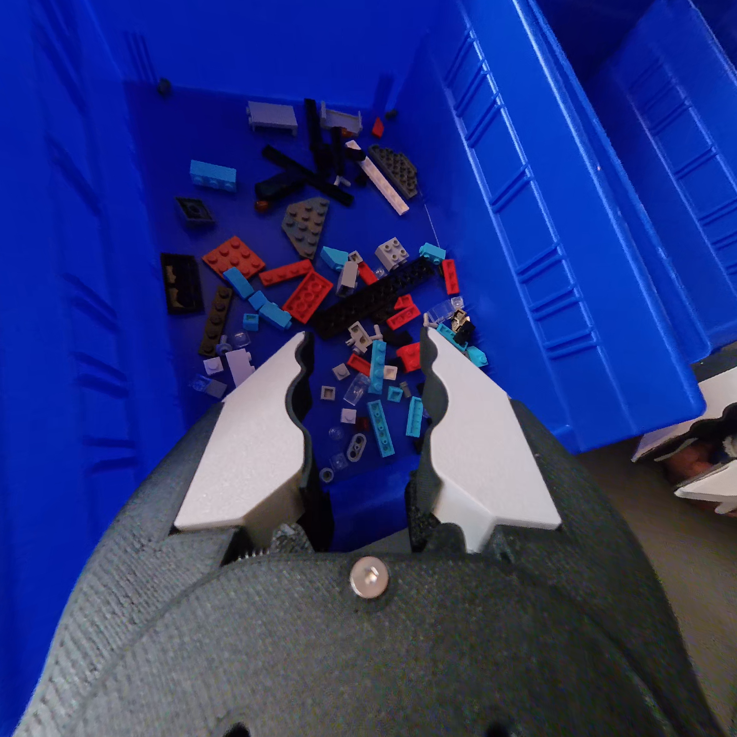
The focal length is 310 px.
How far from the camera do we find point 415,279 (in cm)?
21.1

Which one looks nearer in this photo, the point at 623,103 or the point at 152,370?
the point at 152,370

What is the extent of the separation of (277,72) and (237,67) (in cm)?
2.5

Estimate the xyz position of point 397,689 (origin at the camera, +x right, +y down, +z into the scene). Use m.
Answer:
(0.004, 0.041, 0.040)

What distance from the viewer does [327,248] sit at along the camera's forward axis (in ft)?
0.620

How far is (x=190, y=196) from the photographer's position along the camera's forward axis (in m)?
0.180

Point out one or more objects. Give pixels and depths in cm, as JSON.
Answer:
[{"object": "deep blue plastic bin", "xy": [71, 279], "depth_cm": 9.0}]

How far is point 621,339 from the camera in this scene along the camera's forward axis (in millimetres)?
140

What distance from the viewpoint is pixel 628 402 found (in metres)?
0.142

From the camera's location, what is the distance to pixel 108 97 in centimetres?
15.4

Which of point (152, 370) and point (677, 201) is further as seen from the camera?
point (677, 201)

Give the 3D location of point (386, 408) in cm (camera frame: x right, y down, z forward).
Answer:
(1.1, 2.4, 18.7)

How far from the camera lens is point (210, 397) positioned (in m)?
0.158

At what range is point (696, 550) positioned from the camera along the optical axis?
240 millimetres

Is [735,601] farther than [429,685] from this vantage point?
Yes

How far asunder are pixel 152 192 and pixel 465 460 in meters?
0.212

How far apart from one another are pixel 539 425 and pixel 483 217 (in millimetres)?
154

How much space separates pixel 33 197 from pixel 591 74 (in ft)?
1.467
